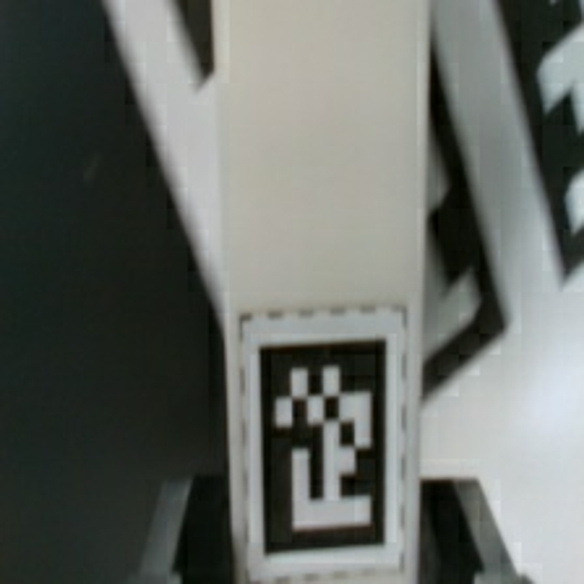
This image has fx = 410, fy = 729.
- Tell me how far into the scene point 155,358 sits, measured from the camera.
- 9.3 centimeters.
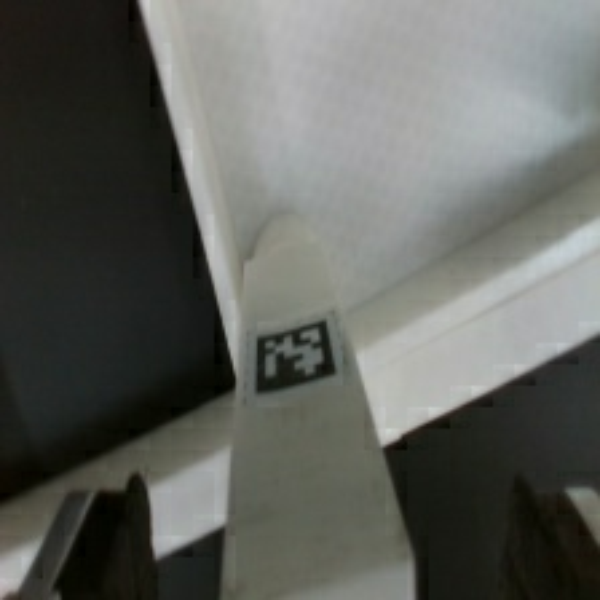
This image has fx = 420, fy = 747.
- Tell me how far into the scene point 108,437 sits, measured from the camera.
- 20.3 centimeters.
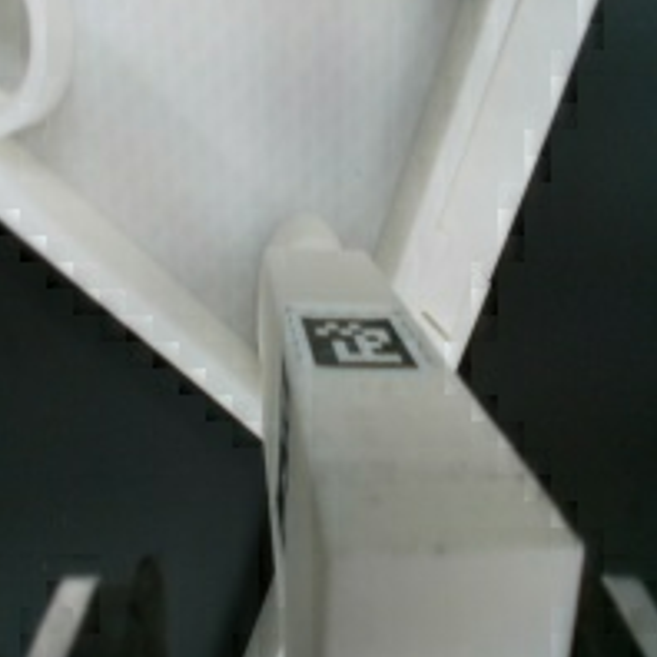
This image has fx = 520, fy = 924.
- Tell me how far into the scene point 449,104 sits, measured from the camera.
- 16.6 centimeters.
